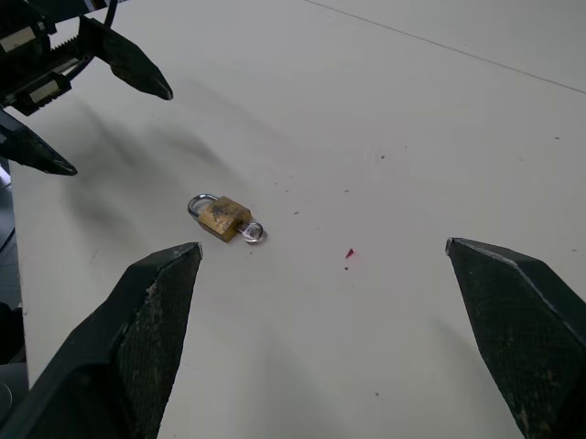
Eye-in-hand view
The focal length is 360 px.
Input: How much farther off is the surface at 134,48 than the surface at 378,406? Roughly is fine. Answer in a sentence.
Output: It's 10 centimeters farther away.
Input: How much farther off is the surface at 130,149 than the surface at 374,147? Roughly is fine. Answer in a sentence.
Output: It's 5 centimeters farther away.
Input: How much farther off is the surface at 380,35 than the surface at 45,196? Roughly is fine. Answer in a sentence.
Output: It's 9 centimeters farther away.
